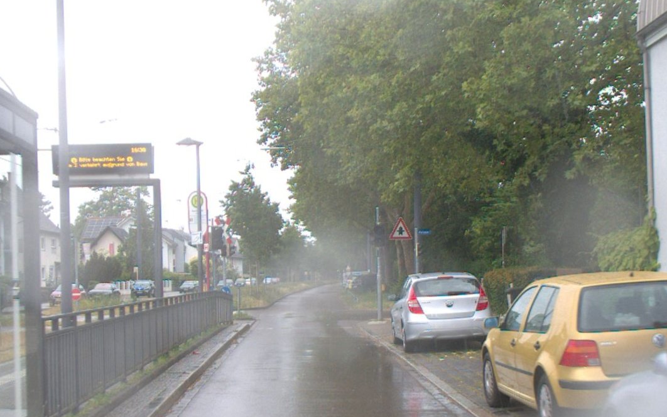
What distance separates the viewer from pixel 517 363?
10.4 meters

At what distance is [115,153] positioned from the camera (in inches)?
650

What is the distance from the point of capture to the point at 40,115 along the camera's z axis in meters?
8.23

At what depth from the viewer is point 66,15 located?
10508 millimetres

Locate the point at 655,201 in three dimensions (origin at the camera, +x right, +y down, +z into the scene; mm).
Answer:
(6277, -130, 20003)

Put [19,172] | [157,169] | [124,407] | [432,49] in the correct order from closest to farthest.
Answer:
[19,172]
[124,407]
[157,169]
[432,49]

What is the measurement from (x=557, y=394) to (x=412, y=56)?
66.0 feet

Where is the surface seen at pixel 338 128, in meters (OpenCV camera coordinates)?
(0.15, -2.14, 28.82)

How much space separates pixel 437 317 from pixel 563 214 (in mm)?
12503

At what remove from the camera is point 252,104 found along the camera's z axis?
2259 inches

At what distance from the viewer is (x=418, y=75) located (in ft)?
84.2

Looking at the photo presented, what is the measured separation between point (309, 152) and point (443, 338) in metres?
38.3

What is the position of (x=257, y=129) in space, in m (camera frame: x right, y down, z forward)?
(-4.20, -4.20, 56.59)

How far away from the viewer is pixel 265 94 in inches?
2170

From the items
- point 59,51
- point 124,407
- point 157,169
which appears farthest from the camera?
point 157,169

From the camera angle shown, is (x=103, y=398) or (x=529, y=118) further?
(x=529, y=118)

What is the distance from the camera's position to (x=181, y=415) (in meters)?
11.4

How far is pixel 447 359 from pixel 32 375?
10.6m

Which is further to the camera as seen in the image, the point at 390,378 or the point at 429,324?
the point at 390,378

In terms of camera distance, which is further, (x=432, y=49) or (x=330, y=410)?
(x=432, y=49)

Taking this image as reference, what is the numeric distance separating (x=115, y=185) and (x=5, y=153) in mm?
8591

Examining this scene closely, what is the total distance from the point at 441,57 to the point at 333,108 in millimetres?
4129

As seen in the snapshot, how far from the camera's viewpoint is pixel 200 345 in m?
20.2
